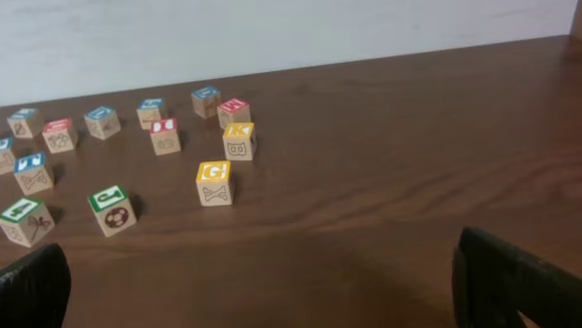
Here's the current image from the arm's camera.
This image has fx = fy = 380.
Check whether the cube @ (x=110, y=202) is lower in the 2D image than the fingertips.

No.

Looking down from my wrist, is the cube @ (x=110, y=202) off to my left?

Yes

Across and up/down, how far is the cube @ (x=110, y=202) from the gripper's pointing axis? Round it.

13 centimetres left; 12 centimetres down.

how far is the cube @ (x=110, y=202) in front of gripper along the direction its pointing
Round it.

21 centimetres.

